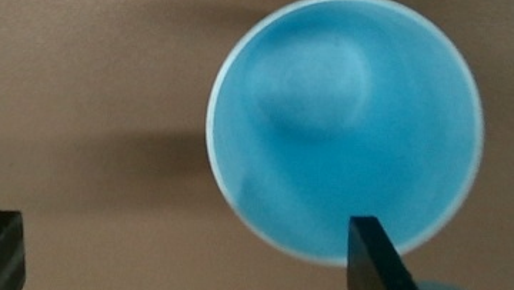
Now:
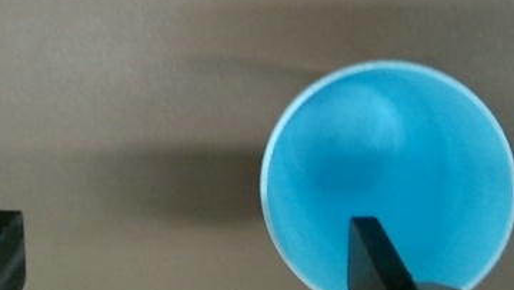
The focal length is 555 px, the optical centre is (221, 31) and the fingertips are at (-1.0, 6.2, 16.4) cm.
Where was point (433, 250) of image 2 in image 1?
[396, 197]
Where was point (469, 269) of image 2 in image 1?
[430, 211]
